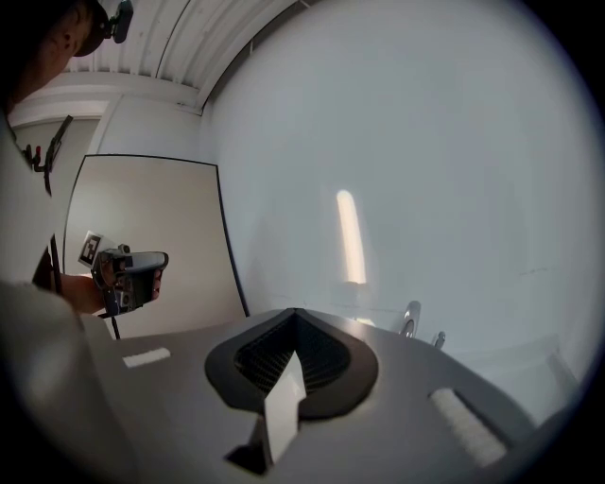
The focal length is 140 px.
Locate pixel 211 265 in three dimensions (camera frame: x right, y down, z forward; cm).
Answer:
(-49.0, 15.4, 73.3)

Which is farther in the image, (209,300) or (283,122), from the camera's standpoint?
(209,300)

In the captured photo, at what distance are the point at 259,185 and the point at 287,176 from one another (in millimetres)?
184

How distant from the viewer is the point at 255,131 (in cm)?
64.8

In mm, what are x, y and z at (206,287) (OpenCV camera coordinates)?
(-494, 271, 677)

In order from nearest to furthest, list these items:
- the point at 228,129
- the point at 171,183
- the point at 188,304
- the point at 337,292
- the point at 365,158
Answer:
the point at 365,158
the point at 337,292
the point at 188,304
the point at 171,183
the point at 228,129

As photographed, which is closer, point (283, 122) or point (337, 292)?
point (337, 292)

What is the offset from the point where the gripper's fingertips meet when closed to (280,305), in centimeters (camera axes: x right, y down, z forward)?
(-7.0, 25.4, 50.1)

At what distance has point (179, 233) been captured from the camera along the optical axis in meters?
0.648

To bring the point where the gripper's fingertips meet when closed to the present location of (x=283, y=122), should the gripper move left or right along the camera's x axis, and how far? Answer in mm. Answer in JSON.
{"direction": "left", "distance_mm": 55}

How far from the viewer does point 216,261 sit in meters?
0.763

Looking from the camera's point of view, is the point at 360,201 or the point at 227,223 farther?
the point at 227,223

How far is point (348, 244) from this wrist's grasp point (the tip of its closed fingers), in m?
0.335

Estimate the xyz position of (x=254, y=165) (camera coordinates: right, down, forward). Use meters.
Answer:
(-0.215, -0.367, 0.661)

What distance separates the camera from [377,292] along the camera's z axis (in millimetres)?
350

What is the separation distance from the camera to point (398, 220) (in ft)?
1.020

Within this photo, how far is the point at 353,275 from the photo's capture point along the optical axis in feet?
1.303

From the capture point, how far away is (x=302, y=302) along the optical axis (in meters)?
0.529

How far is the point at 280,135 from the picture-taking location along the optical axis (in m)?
0.538

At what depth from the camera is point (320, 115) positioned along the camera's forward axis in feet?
1.346

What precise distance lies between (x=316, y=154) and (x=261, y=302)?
2.404 ft

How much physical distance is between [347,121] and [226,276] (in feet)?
3.033

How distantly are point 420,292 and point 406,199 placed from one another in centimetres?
23.6

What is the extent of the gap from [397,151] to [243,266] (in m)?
0.856

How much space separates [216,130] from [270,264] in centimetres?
133.4

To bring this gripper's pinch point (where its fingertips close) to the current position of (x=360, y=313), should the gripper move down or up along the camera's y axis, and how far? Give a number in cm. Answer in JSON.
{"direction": "down", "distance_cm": 17.4}

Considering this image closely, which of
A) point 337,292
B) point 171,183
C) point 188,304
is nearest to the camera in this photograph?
point 337,292
